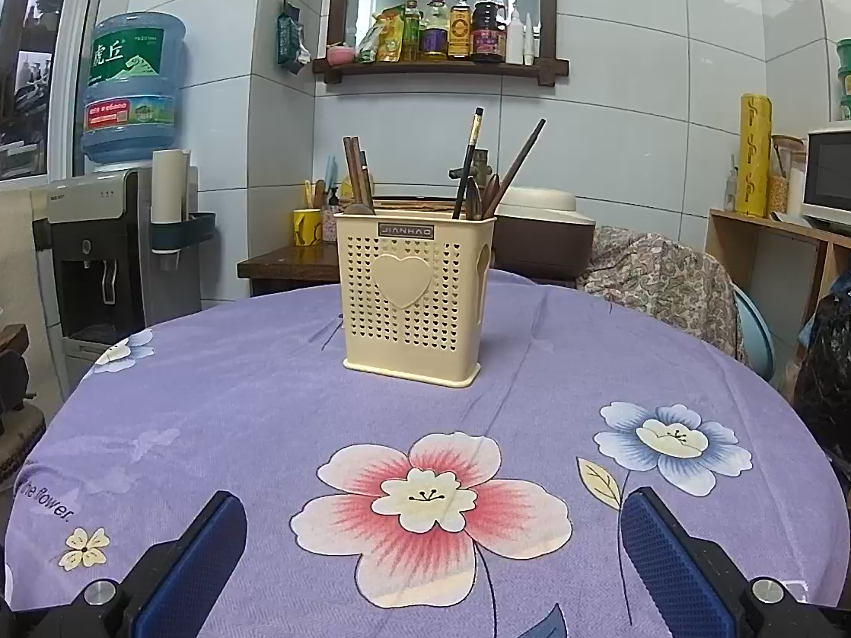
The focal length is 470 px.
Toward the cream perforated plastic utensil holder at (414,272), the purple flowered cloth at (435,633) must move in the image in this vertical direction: up.
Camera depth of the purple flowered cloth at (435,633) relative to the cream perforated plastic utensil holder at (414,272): closer.
